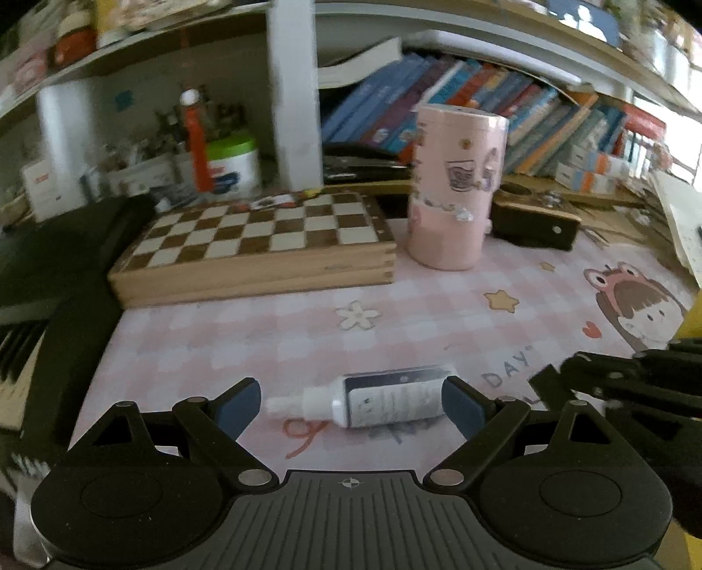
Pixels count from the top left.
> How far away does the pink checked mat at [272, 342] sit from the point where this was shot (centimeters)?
I'd say 25.5 centimeters.
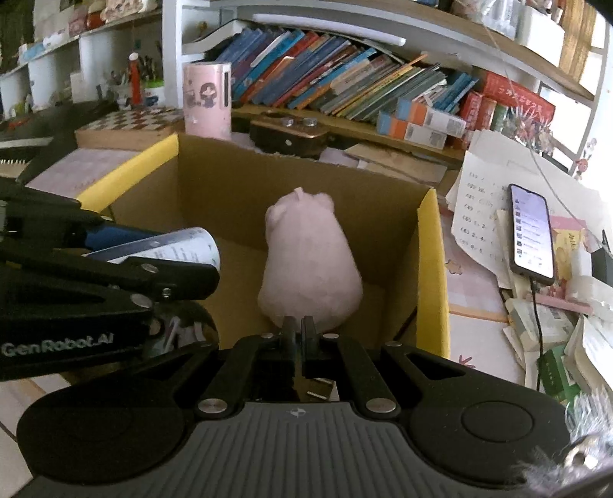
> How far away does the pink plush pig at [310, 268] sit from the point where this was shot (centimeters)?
I'd say 19.0 centimeters.
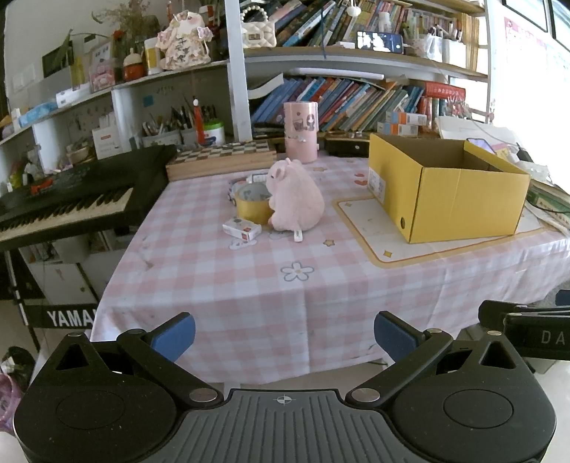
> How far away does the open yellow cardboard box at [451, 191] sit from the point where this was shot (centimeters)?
I'd say 33.0 centimeters.
